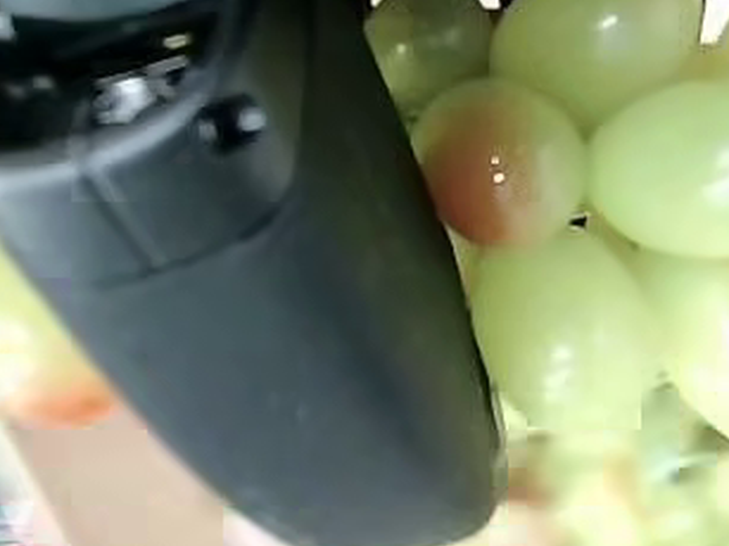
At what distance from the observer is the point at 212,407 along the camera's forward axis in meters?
0.067

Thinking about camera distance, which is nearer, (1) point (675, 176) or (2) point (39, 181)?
(2) point (39, 181)

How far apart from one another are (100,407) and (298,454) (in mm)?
49

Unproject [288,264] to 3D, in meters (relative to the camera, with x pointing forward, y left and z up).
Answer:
(0.059, 0.006, 0.001)

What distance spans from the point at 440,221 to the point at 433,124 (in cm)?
1.2

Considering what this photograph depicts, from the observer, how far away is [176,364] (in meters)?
0.064

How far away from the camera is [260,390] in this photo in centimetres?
6.7

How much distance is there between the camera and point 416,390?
0.244 feet

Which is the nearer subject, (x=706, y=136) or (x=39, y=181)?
(x=39, y=181)

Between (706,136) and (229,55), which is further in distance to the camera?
(706,136)

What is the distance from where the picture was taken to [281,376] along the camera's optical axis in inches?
2.61

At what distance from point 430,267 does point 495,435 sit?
0.027m

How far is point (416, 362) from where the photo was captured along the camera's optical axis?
7.3 centimetres

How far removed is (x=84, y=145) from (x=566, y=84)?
5.4 centimetres

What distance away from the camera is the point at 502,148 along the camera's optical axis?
0.259 feet

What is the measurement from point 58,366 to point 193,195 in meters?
0.059

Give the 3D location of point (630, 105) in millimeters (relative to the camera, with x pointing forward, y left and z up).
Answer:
(79, -31, 20)

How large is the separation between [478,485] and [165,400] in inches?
1.56

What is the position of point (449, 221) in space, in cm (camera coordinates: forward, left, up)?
(8.4, -1.0, 0.6)

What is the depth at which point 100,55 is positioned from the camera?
56 millimetres

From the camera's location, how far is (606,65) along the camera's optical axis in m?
0.077
